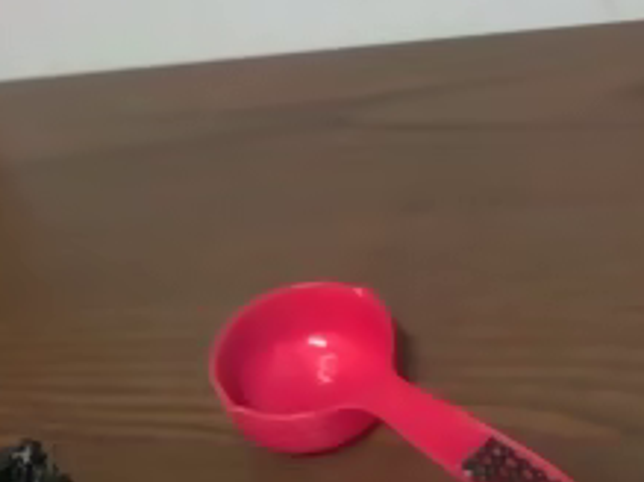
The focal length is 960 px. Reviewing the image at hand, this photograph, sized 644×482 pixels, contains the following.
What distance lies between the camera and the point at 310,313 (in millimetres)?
372

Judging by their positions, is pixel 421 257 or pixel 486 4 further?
pixel 486 4

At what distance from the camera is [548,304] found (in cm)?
37.6

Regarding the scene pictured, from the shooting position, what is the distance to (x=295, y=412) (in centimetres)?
33.1

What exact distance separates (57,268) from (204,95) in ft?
0.60

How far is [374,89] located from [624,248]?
0.771 ft

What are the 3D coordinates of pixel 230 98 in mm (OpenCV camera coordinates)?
(-55, -91, 628)

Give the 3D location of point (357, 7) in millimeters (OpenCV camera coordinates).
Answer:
(24, -153, 630)

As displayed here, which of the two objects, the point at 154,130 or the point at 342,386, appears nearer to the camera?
the point at 342,386

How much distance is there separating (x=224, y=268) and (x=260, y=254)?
17 mm

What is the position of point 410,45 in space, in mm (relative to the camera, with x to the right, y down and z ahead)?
(58, -129, 626)

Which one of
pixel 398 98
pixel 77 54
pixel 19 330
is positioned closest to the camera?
pixel 19 330

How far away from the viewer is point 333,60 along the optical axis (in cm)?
63.8

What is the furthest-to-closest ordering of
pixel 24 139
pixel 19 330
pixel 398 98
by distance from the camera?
pixel 24 139, pixel 398 98, pixel 19 330

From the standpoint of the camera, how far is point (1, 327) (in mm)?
471

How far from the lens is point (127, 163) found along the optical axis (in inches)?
23.05

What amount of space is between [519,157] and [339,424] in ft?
0.65

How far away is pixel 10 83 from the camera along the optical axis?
2.442ft

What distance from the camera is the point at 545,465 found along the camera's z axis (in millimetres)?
292

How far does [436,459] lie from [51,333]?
0.715ft

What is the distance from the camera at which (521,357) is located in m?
0.35

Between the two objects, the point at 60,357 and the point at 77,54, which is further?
the point at 77,54
